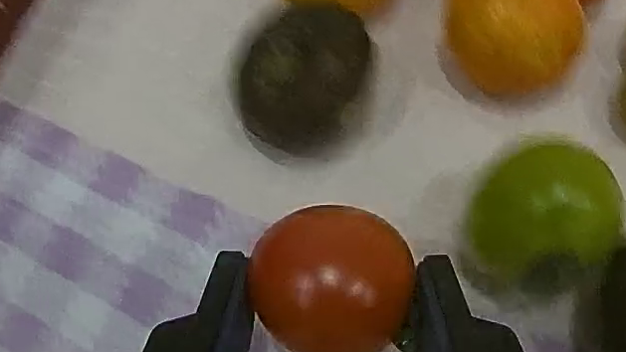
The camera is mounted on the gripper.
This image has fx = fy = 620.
<question>Tell me how wide the dark round fruit at [303, 78] is.</question>
<answer>Looks like 32 millimetres.</answer>
<question>Which one is less deep in the scene, the green tomato at [551, 203] or the dark round fruit at [303, 78]?</question>
<answer>The green tomato, it seems.</answer>
<question>camera to the red tomato at [329, 270] distance pls</question>
<answer>About 105 millimetres.</answer>
